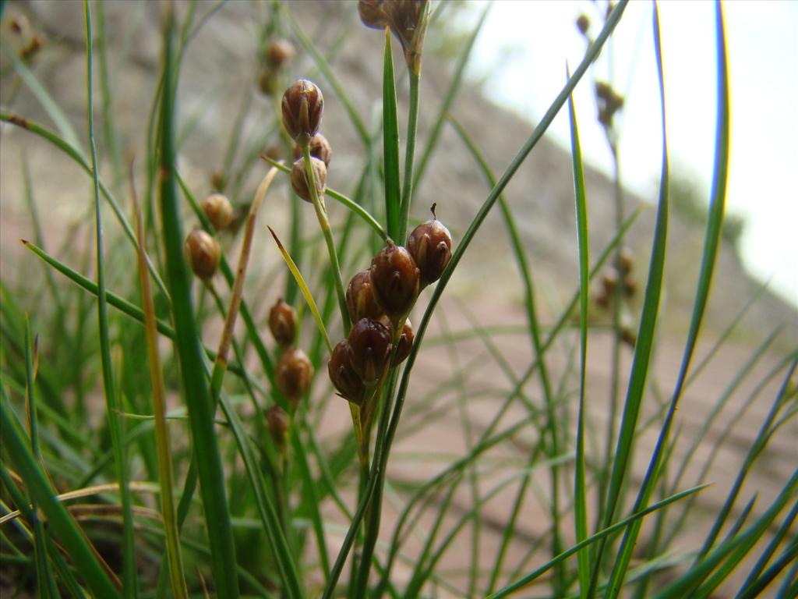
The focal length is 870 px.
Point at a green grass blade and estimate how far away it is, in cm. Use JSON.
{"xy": [390, 145], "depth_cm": 4.2}
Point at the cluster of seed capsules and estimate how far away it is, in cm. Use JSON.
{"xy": [386, 309], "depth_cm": 3.7}
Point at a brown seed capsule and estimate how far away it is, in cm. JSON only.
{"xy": [395, 280], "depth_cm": 3.6}
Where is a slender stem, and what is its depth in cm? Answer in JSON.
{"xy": [326, 238], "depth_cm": 4.0}
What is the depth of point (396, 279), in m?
0.036
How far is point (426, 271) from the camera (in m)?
0.038
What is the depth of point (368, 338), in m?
0.037
